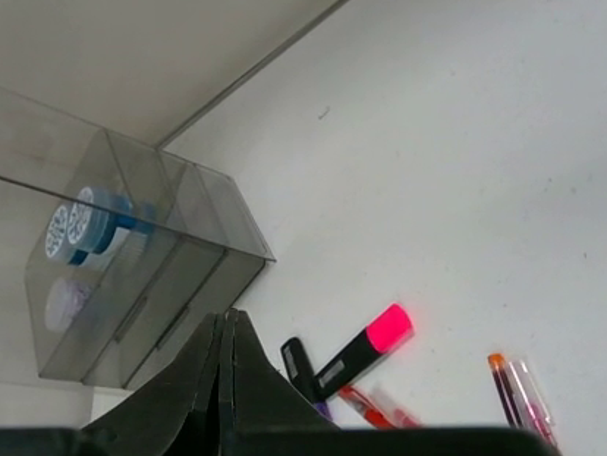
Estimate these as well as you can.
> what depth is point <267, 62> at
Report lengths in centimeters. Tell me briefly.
Somewhere near 74.4 cm.
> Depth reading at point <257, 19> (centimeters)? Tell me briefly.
The depth is 69.7 cm.
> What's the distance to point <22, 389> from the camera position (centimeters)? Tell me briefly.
Looks like 81.5 cm.
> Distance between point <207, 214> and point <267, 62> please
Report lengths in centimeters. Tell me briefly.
~25.0 cm
